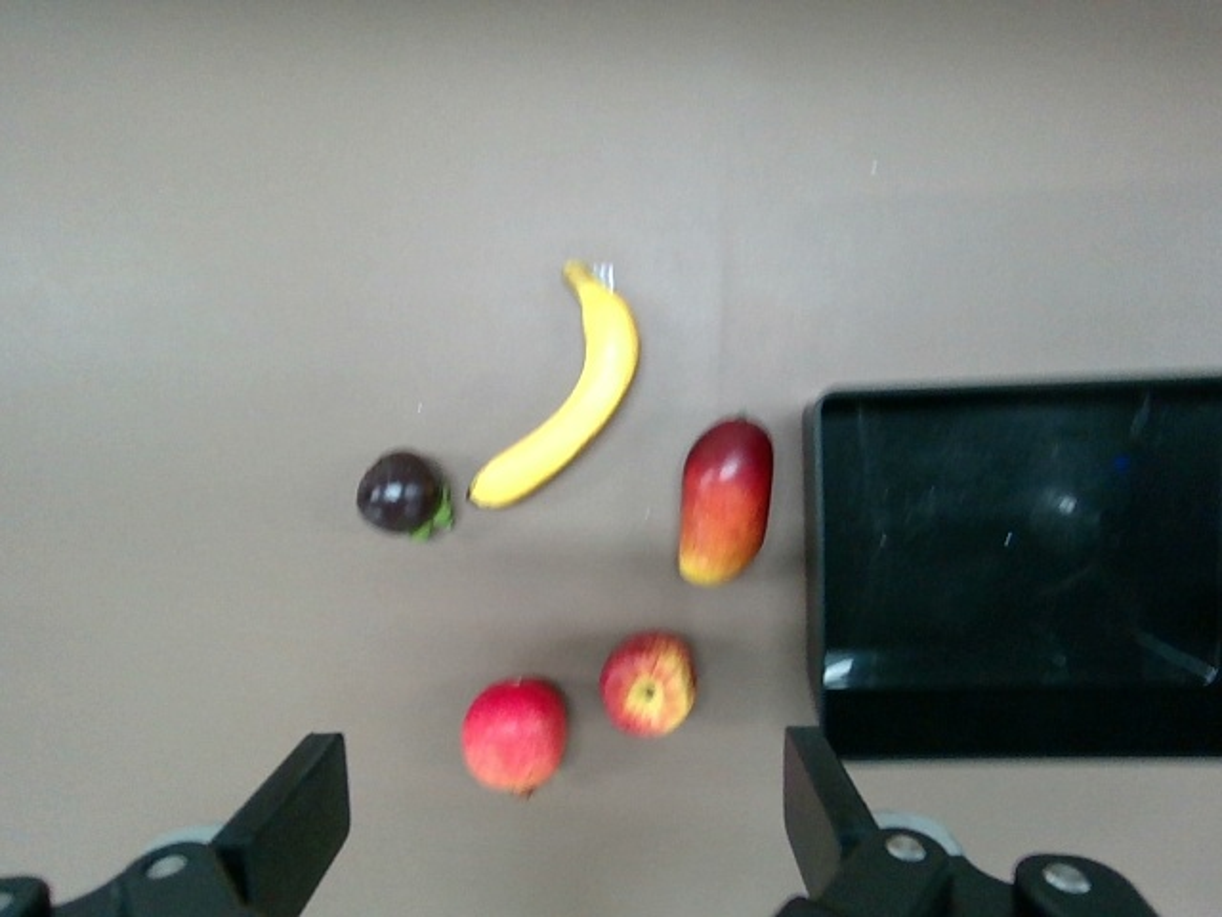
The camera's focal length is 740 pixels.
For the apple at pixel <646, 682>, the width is 68 mm.
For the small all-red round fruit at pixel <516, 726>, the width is 74 mm.
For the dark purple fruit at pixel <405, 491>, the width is 68 mm.
